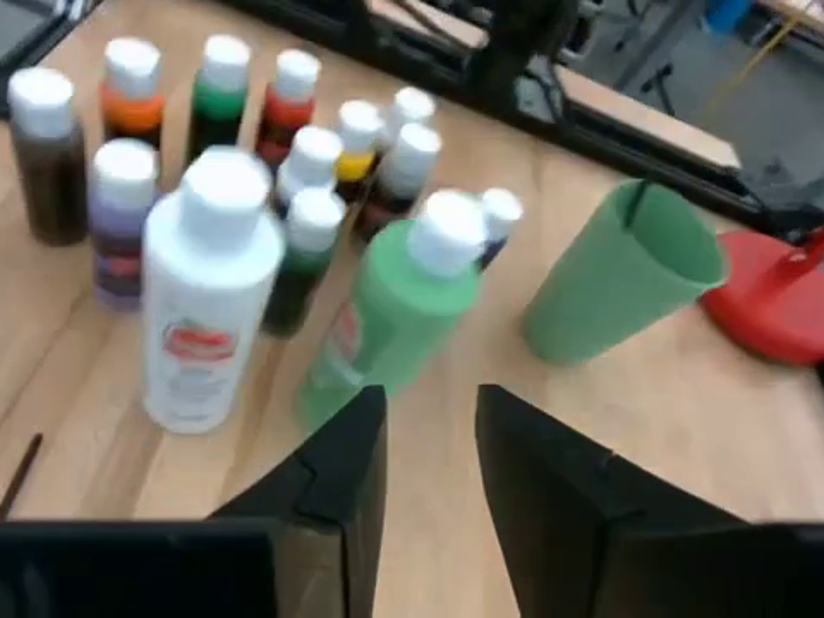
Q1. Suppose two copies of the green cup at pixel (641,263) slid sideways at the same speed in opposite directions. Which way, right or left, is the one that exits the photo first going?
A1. right

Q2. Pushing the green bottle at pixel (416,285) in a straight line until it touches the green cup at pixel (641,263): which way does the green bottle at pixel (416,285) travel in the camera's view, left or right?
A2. right

